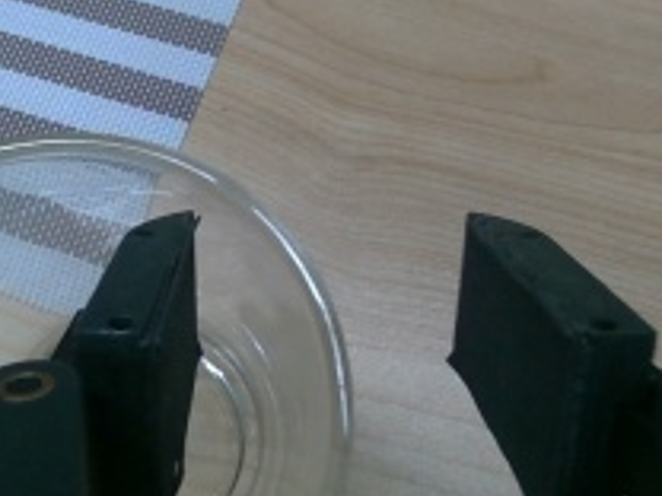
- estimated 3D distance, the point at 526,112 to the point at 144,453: 6 in
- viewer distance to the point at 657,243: 8 in
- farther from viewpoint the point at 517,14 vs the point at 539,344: the point at 517,14
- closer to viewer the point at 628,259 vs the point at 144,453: the point at 144,453
